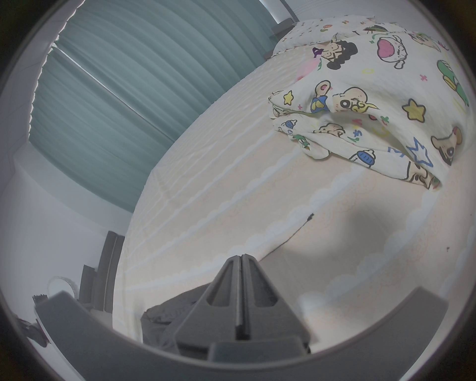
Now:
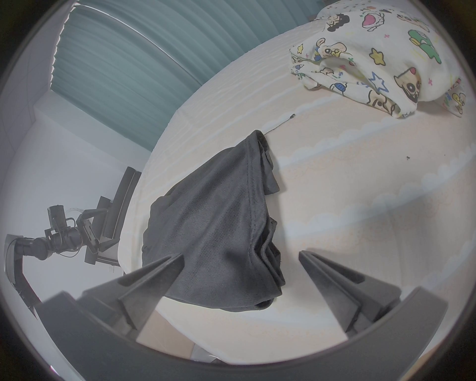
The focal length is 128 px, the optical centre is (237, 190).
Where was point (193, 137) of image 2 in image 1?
[171, 221]
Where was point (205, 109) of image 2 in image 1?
[179, 178]
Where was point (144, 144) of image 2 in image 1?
[123, 205]
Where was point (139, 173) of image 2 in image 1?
[121, 238]
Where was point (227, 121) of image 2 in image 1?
[210, 209]
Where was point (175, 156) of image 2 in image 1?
[155, 244]
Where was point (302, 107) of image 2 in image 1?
[318, 196]
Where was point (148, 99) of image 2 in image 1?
[123, 159]
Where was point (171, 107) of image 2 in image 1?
[147, 166]
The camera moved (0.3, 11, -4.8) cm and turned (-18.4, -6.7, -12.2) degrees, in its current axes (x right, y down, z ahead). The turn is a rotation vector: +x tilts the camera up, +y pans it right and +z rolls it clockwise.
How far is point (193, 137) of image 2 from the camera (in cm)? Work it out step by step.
Same point in image 1: (171, 221)
Lens distortion: too large to triangulate
Depth by eye: about 37.1 cm
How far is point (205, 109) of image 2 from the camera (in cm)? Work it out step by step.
Same point in image 1: (179, 178)
Lens distortion: too large to triangulate
Depth by eye: about 43.8 cm
